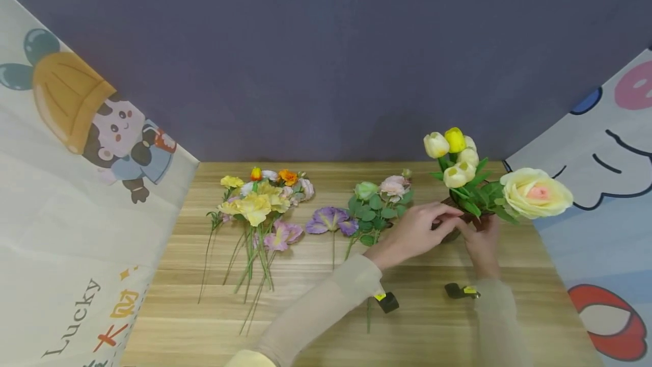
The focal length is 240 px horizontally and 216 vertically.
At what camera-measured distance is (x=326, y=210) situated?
0.650 metres

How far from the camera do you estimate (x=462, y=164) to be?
377 millimetres

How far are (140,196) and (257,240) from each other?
30.4 cm

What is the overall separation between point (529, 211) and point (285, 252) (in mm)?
514

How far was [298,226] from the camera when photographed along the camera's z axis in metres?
0.661

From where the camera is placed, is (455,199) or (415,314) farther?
(415,314)

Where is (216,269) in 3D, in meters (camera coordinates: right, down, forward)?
(-0.272, 0.243, 0.604)

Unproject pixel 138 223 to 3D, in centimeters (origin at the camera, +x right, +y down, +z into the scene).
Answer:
(-44.3, 10.5, 57.2)

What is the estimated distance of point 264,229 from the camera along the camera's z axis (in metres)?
0.651

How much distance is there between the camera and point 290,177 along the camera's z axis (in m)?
0.699

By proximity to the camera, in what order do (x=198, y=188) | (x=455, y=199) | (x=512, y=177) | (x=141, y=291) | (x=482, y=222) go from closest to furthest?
(x=512, y=177) → (x=455, y=199) → (x=482, y=222) → (x=141, y=291) → (x=198, y=188)

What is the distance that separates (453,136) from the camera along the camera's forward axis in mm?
393

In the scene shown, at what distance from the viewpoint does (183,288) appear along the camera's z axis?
583mm

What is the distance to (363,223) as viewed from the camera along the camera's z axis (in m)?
0.652

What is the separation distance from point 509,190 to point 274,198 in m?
0.486

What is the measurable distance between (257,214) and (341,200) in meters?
0.258

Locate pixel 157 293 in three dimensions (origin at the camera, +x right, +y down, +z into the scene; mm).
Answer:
(-404, 297, 581)

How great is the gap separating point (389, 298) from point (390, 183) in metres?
0.343

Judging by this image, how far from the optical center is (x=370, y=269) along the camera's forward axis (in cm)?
36.1

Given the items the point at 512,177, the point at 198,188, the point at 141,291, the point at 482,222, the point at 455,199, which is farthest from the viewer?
the point at 198,188

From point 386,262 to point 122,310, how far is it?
592mm

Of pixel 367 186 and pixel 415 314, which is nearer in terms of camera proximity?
pixel 415 314
